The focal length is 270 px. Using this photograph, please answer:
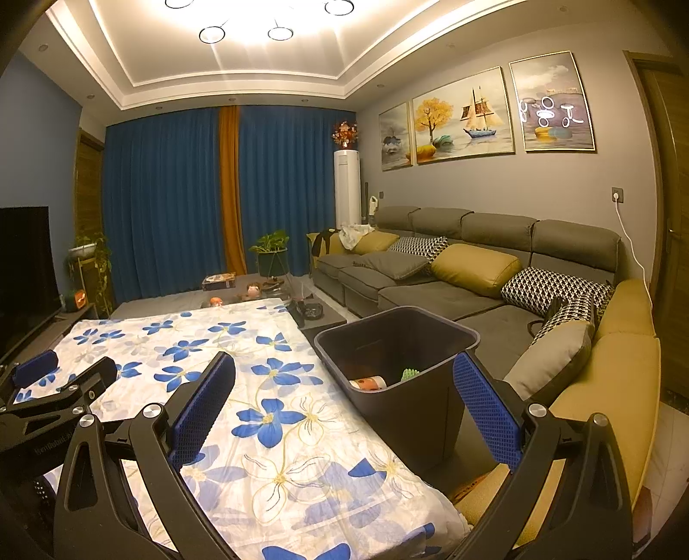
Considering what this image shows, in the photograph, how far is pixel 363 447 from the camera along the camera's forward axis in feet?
0.95

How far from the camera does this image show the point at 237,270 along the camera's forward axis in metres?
3.36

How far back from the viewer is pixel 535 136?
1370 mm

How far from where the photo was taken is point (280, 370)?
46.0 cm

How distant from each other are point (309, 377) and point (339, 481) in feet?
0.71

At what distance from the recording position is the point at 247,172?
3163 mm

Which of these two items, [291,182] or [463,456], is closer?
[463,456]

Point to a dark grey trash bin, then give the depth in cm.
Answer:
[448,334], 48.4 cm

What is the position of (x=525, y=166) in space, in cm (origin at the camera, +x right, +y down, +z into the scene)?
(139.0, -87.8, 153.5)

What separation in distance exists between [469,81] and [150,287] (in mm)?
4325

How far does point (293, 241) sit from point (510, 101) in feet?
10.27

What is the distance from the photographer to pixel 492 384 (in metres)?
0.08

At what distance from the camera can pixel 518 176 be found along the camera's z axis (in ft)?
5.31

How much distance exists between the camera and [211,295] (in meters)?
1.75

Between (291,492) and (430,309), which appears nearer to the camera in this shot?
(291,492)

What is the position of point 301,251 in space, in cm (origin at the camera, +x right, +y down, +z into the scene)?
(-58.2, -42.2, 373.9)

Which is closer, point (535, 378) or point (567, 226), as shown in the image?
point (535, 378)

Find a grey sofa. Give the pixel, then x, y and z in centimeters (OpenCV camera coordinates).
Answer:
(438, 299), at (57.8, 10.8, 153.6)

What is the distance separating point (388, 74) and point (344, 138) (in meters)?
1.21
